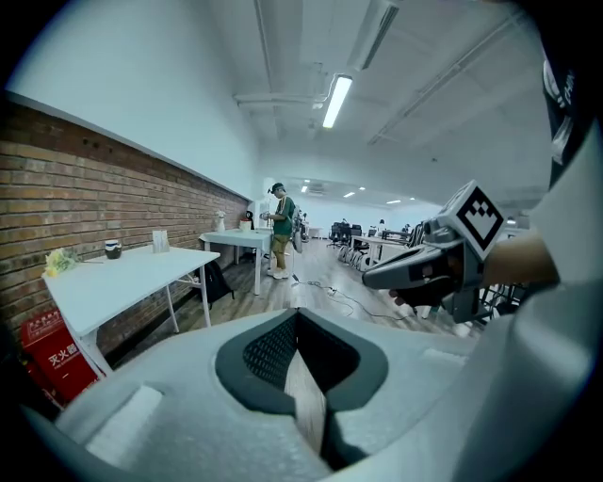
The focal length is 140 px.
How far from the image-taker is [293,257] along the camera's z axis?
3702mm

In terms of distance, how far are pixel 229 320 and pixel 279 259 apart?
1.27 meters

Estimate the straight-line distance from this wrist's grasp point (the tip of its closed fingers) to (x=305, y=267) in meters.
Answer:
3.14

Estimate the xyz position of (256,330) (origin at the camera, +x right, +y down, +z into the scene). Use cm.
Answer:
(-2.5, 5.3, 7.2)

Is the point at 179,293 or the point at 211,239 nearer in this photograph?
the point at 179,293

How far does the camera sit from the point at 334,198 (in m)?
4.92

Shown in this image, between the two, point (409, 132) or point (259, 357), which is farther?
point (409, 132)

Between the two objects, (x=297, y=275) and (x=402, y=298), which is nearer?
(x=402, y=298)

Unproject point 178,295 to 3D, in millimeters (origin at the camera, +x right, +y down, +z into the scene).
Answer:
(-1278, 605, 1179)

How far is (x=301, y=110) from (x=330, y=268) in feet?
11.05

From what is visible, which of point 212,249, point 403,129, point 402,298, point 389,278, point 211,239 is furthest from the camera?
point 403,129

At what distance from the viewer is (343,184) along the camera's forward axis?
3519 millimetres

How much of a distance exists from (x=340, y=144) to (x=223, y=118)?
9.679 feet

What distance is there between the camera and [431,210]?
13.594ft

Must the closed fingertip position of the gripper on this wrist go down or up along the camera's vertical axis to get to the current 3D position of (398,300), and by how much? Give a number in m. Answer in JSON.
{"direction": "down", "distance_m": 0.046}

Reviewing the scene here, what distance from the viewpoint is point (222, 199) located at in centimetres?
209.2

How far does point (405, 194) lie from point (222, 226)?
466.8 cm

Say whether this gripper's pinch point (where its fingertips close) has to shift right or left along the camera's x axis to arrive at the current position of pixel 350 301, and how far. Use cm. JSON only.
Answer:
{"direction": "right", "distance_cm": 71.2}

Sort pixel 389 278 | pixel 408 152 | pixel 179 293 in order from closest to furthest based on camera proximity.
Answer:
pixel 389 278 → pixel 179 293 → pixel 408 152

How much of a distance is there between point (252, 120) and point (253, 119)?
0.04 metres

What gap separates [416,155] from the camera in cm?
328.2

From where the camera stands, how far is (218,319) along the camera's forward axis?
3.891 ft

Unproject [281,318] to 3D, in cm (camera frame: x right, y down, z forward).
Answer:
(-1.2, 5.5, 8.8)

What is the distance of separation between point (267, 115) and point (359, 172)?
8.611ft

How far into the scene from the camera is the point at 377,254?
2.90m

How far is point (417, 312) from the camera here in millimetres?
1437

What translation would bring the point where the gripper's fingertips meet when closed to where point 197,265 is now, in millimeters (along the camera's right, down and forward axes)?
(-499, 81, 484)
